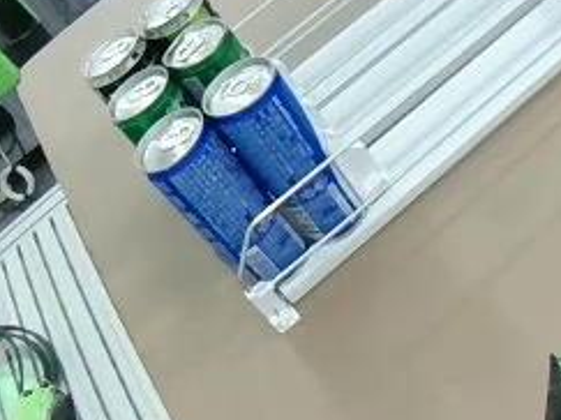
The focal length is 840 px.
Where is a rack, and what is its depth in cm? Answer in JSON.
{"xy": [414, 56], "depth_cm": 68.0}
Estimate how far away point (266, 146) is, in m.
0.510
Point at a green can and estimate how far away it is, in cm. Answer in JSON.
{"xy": [148, 98], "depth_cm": 55.5}
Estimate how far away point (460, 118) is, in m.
0.605
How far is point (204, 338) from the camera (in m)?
0.586
